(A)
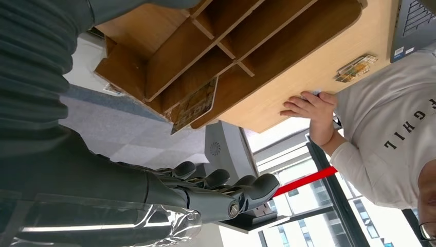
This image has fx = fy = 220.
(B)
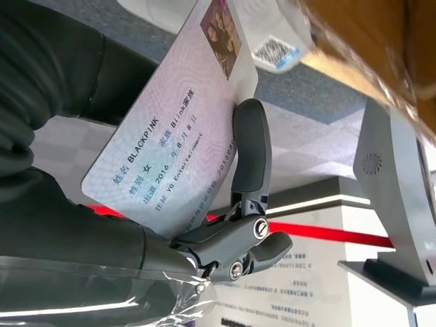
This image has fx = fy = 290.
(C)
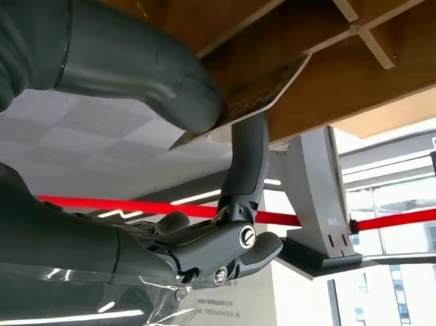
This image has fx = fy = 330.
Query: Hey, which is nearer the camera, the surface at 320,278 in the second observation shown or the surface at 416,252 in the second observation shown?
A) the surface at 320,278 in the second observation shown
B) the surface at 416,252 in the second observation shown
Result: B) the surface at 416,252 in the second observation shown
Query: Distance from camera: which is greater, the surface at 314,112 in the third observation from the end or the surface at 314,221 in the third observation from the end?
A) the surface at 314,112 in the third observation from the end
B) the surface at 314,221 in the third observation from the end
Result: B) the surface at 314,221 in the third observation from the end
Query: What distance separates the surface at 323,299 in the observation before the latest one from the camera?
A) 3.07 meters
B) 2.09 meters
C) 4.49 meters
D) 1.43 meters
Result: A) 3.07 meters
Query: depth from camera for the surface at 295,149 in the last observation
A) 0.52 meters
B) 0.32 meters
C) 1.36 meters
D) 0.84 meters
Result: C) 1.36 meters
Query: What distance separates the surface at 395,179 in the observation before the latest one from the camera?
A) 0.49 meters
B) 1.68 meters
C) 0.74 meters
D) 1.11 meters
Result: D) 1.11 meters
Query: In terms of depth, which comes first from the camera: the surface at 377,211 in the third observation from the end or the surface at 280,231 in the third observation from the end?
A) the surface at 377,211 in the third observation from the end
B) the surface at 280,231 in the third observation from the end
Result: A) the surface at 377,211 in the third observation from the end
